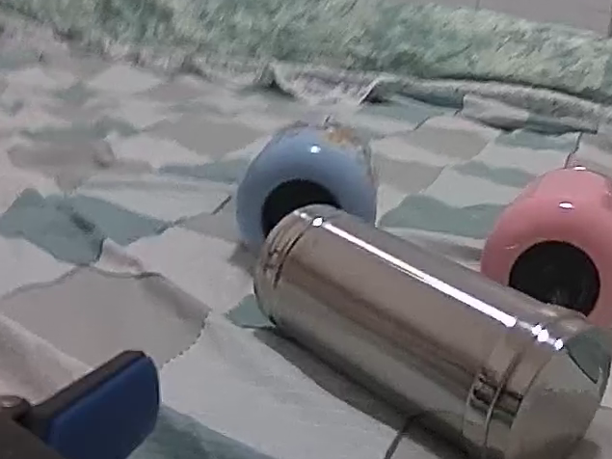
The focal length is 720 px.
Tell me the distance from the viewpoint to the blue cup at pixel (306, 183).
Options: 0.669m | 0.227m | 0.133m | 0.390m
0.390m
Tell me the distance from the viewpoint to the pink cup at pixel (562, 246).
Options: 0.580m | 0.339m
0.339m
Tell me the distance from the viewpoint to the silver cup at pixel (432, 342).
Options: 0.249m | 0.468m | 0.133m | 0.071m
0.249m
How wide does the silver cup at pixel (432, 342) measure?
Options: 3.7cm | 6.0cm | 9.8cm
6.0cm
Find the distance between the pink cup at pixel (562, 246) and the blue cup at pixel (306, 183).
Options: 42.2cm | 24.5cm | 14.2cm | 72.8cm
14.2cm
